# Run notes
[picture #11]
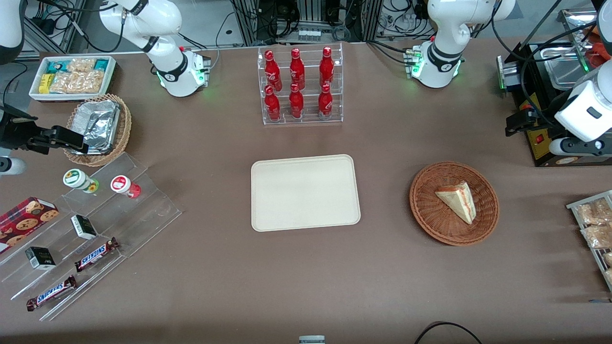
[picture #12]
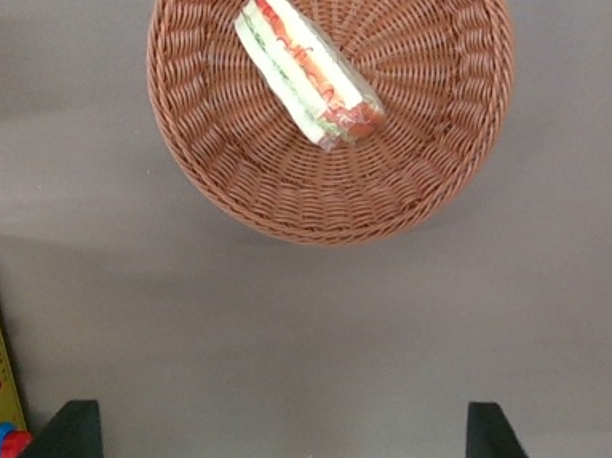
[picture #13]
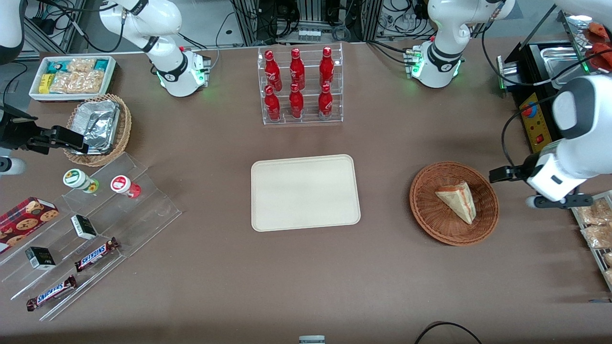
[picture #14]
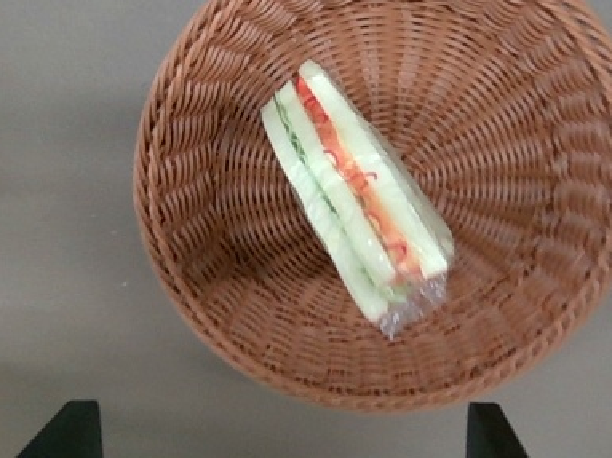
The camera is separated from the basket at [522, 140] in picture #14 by 15.1 inches.
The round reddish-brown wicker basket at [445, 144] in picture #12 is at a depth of 21.0 inches.
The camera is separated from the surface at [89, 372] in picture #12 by 25.9 inches.
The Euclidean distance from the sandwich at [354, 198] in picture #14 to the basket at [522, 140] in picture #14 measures 5.4 inches.
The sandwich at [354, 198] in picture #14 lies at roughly 12.3 inches from the camera.
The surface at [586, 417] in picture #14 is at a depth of 18.3 inches.
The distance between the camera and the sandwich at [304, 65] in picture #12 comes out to 17.6 inches.
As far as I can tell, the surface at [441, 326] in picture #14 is 16.7 inches from the camera.
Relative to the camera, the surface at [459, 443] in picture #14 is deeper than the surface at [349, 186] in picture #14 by 6.3 inches.
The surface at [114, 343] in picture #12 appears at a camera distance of 25.5 inches.
